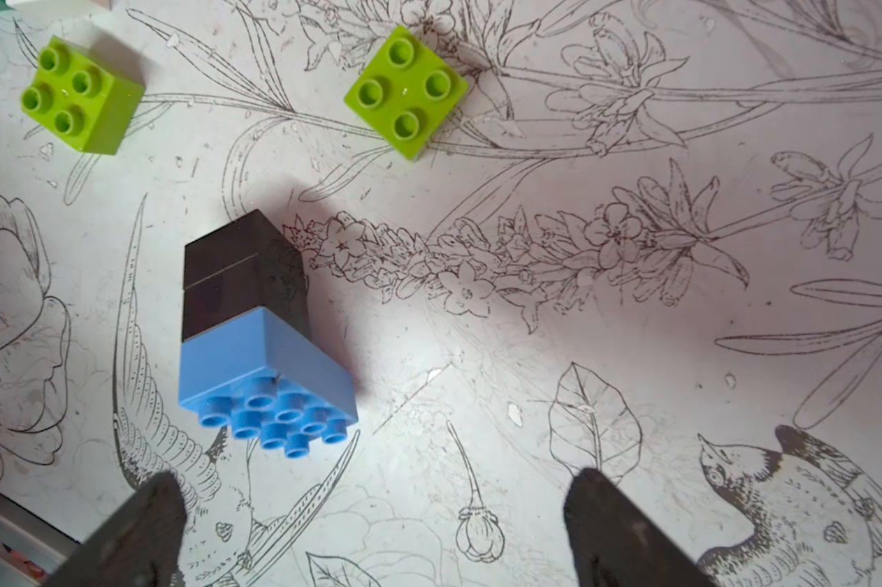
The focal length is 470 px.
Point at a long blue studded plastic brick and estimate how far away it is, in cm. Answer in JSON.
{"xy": [261, 381], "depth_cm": 13.8}
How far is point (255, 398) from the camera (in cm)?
13.8
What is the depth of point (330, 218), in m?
0.19
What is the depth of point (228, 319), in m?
0.15
